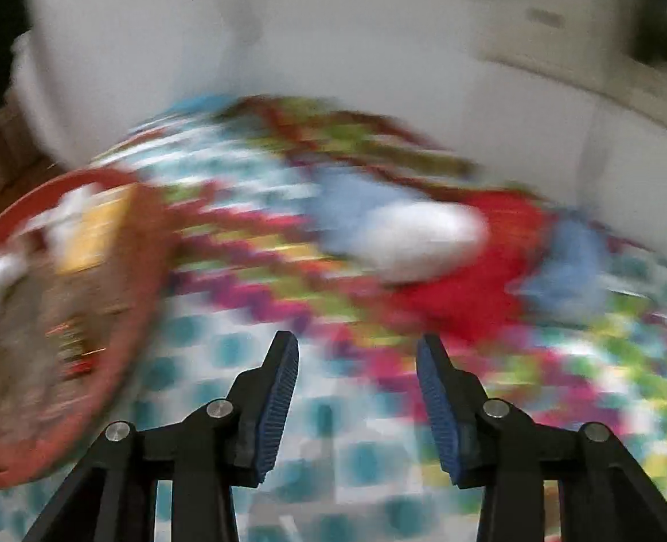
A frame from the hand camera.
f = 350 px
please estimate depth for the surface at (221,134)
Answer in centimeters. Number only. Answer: 34.7
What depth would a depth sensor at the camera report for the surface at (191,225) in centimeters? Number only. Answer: 28.1
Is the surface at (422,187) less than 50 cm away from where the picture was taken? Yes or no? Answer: yes
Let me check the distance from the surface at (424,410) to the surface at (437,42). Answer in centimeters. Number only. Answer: 26.3
